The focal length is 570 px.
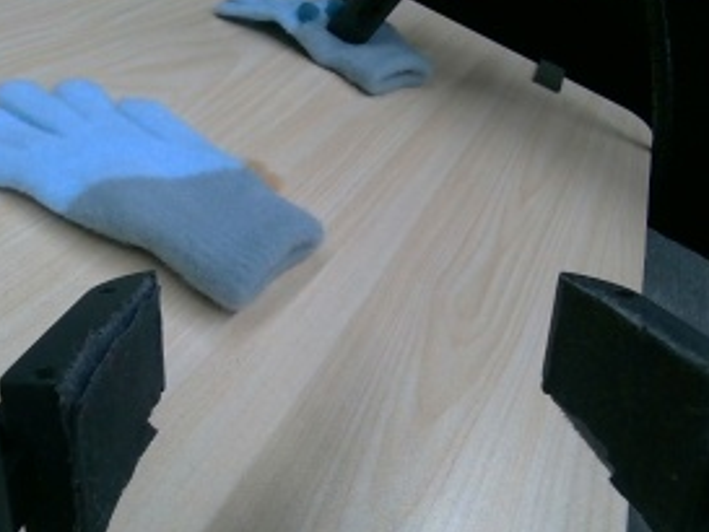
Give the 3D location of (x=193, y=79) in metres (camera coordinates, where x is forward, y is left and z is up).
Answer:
(0.270, 0.079, 0.091)

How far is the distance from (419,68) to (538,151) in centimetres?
8.5

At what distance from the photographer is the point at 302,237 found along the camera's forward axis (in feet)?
0.645

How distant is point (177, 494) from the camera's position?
0.137 metres

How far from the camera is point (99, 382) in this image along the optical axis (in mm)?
70

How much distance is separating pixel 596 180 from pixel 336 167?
16.6 cm

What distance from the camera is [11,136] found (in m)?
0.192

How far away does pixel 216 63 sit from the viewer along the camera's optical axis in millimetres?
288

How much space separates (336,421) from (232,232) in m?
0.068

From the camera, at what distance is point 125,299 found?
84 millimetres

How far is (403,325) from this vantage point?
0.204 meters

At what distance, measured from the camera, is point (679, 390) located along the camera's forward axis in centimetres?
7.5

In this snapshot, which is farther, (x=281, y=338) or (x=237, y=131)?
(x=237, y=131)

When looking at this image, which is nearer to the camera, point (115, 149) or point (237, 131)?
point (115, 149)

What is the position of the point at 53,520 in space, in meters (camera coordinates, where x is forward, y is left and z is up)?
(0.065, 0.037, -0.031)

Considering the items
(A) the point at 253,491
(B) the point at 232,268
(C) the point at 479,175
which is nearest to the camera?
(A) the point at 253,491

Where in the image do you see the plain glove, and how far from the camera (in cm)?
(133, 177), 19.1 cm

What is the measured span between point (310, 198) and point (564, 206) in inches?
5.65
